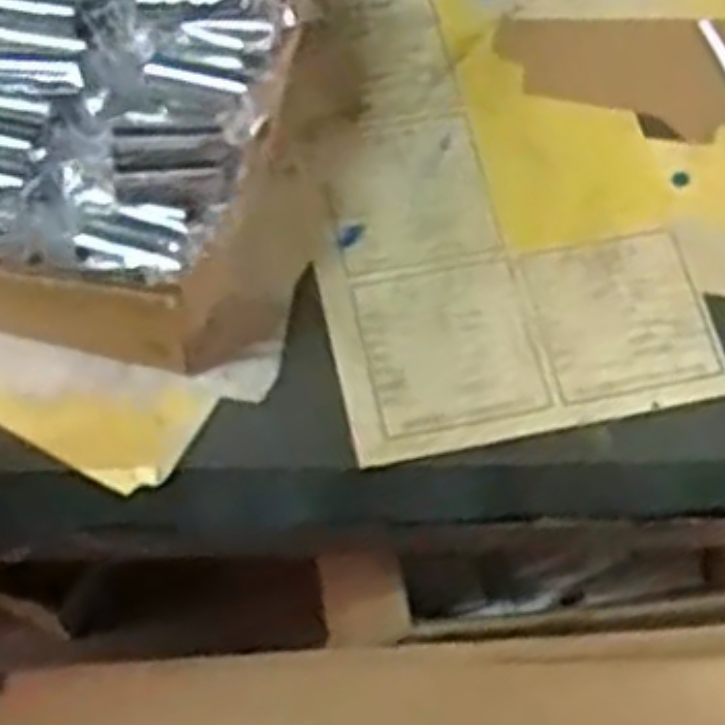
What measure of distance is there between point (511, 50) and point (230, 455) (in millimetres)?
259

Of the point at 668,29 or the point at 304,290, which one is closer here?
the point at 304,290

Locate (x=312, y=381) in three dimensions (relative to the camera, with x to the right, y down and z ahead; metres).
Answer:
(-0.023, 0.008, 0.598)

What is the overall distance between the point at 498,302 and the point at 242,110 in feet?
0.499

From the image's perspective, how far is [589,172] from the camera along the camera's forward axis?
640 millimetres

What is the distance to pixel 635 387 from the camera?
60.0 centimetres

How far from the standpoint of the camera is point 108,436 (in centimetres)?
57.6

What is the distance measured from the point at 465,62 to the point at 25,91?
0.735 feet

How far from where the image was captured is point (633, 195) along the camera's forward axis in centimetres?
63.6

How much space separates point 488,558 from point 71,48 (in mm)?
437

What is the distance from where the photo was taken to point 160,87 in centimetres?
58.8

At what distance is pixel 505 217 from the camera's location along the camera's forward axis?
2.063 feet

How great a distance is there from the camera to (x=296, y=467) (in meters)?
0.578

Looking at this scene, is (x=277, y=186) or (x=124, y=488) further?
(x=277, y=186)

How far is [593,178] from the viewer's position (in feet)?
2.093

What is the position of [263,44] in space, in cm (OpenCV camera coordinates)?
(-4.5, -14.5, 58.5)

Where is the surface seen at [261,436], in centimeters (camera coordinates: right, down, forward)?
(-4.5, 3.3, 58.6)

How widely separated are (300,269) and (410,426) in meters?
0.090

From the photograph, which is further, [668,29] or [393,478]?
[668,29]

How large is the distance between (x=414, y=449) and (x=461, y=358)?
0.161 feet

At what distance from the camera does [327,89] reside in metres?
0.663
